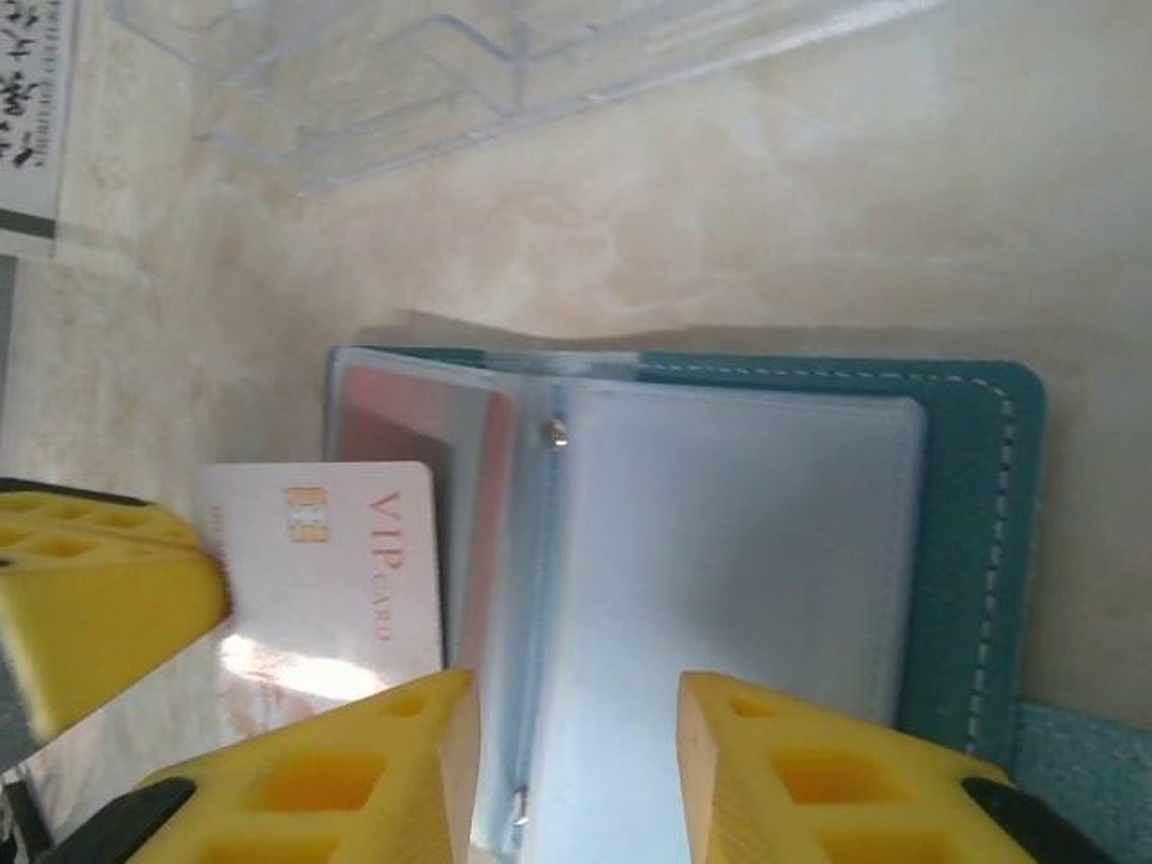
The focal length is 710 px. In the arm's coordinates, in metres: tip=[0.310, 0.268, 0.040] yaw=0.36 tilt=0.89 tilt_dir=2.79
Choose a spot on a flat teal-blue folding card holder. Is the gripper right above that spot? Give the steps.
Flat teal-blue folding card holder: at (981, 540)
Where the gripper would land: (683, 674)
Offset right in the picture ≈ 0.041 m
Offset up in the picture ≈ 0.022 m
Picture right, in the arm's axes = (cos(yaw), sin(yaw)) = (cos(0.36), sin(0.36)) = (0.936, 0.352)
Picture up, in the arm's axes = (-sin(yaw), cos(yaw)) = (-0.352, 0.936)
Move = offset right × picture right + offset up × picture up = 0.041 × (0.936, 0.352) + 0.022 × (-0.352, 0.936) = (0.031, 0.035) m
Target = tip + move = (0.310, 0.268) + (0.031, 0.035) = (0.341, 0.303) m
Distance to move = √(0.031² + 0.035²) = 0.047 m
Lined up (within 0.02 m)? 0.047 ≥ 0.02, so no
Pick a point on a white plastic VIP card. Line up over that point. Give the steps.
White plastic VIP card: at (333, 576)
Where the gripper would land: (683, 674)
Offset right in the picture ≈ -0.073 m
Offset up in the picture ≈ 0.011 m
Picture right, in the arm's axes = (cos(yaw), sin(yaw)) = (cos(0.36), sin(0.36)) = (0.936, 0.352)
Picture up, in the arm's axes = (-sin(yaw), cos(yaw)) = (-0.352, 0.936)
Move = offset right × picture right + offset up × picture up = -0.073 × (0.936, 0.352) + 0.011 × (-0.352, 0.936) = (-0.072, -0.015) m
Target = tip + move = (0.310, 0.268) + (-0.072, -0.015) = (0.238, 0.253) m
Distance to move = √((-0.072)² + (-0.015)²) = 0.074 m
Lined up to begin with (within 0.02 m)? 0.074 ≥ 0.02, so no
